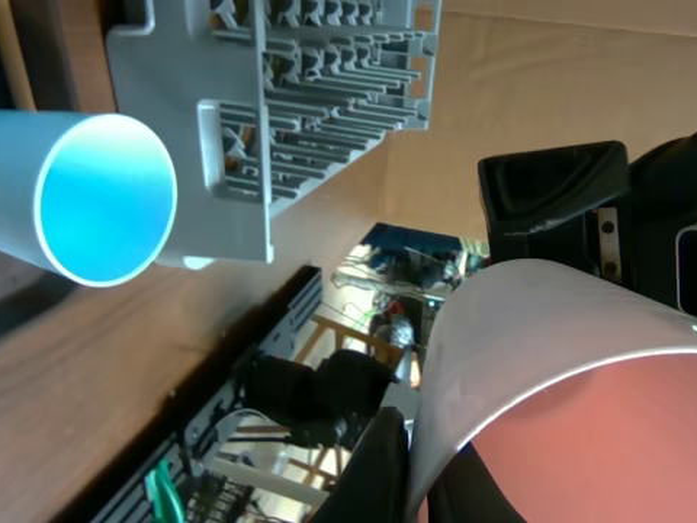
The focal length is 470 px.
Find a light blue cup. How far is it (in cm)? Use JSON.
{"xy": [60, 176], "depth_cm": 24.1}
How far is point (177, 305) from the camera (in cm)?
39.8
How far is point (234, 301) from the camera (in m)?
0.485
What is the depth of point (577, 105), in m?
0.849
